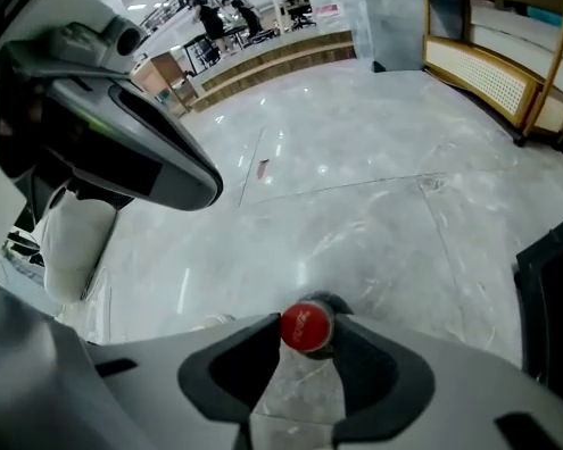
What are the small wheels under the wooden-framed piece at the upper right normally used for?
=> Rolling it around
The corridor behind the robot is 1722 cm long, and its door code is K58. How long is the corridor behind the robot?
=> 1722 cm
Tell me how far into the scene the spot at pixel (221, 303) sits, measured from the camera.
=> About 30.7 cm.
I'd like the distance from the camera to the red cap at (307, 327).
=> About 10.4 cm.
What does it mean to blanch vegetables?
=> Boil briefly, then cool in ice water
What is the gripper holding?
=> A bottle with a red cap
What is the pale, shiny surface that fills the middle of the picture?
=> The floor
